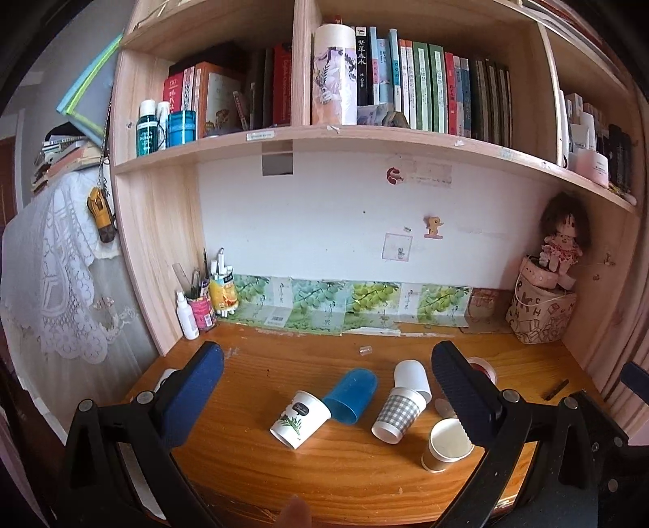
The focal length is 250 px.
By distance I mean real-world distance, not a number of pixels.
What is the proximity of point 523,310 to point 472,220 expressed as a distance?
0.972 ft

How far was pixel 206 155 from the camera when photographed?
39.2 cm

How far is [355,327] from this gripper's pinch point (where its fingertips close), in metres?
0.529

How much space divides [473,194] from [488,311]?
1.177 ft

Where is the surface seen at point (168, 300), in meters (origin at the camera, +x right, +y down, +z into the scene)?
(-0.386, 0.071, 0.524)

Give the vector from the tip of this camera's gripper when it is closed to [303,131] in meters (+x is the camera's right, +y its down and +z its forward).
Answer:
(-0.027, -0.204, 0.139)

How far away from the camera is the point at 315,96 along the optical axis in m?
0.275

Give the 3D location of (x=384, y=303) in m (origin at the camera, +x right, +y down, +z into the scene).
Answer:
(0.166, 0.089, 0.680)

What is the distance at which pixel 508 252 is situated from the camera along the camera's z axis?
0.564 metres

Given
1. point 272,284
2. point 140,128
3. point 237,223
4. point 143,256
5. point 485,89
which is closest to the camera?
point 485,89

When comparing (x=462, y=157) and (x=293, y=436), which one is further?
(x=462, y=157)

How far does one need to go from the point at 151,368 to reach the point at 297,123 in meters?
0.590

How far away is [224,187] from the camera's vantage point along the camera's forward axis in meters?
0.610

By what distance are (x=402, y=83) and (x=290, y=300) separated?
0.614 meters

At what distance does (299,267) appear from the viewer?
2.211 ft

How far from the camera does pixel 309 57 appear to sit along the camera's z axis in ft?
0.809

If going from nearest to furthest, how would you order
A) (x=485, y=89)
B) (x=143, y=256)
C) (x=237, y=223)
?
(x=485, y=89) → (x=143, y=256) → (x=237, y=223)

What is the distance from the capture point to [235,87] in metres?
0.449

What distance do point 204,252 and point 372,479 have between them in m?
0.696

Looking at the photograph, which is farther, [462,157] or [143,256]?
[143,256]

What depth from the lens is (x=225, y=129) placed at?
1.579 ft

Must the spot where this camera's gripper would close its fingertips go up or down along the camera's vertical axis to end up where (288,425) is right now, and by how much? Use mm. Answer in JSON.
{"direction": "down", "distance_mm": 196}

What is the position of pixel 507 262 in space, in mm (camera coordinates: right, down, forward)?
(521, -25, 575)

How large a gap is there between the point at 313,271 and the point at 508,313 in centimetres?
61.5

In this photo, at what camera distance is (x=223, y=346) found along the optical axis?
558 mm

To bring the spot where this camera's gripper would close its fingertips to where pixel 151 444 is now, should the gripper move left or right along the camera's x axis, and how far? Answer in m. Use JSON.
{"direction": "left", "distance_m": 0.049}

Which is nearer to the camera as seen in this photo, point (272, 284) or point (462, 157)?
point (462, 157)
